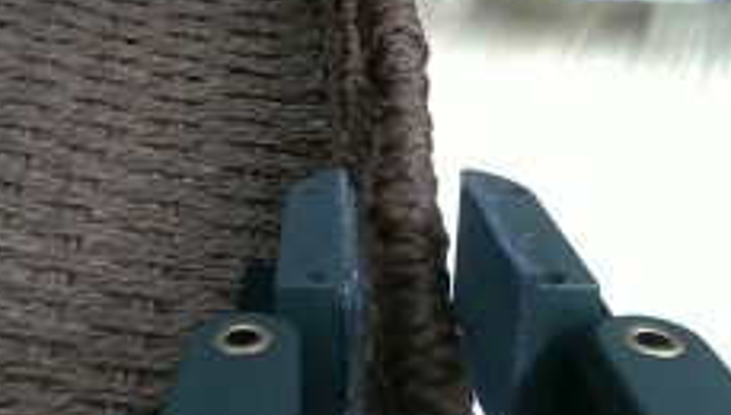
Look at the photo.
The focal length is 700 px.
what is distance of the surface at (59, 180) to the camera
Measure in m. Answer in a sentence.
The camera is 0.241 meters from the surface at (59, 180).
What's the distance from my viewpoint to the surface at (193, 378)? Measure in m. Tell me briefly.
Estimated at 0.065 meters.
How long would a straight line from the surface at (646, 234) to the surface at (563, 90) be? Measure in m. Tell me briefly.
Close to 0.075 meters.
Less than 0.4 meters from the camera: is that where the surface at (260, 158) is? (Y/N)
Y
